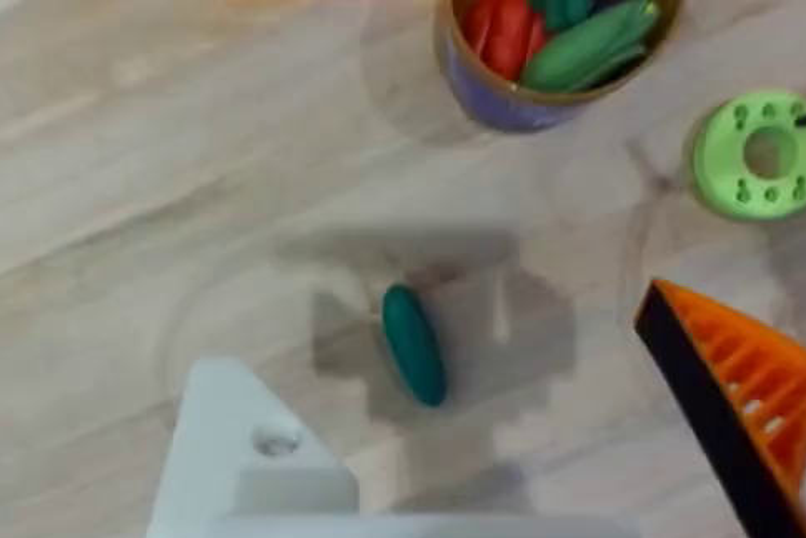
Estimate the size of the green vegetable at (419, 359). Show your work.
Physical size: about 9.3 cm
Endpoints: (392, 286), (436, 404)
Apparent size = sqrt((436 - 392)^2 + (404 - 286)^2) = 126 px
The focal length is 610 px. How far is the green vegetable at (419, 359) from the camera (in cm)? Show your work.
Depth = focal length * physical size / apparent size = 610 * 9.3 / 126 = 45.0 cm
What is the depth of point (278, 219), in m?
0.478
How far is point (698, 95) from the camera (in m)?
0.469
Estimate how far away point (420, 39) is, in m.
0.484
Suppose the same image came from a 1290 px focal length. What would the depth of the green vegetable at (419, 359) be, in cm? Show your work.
Depth = focal length * physical size / apparent size = 1290 * 9.3 / 126 = 95.2 cm
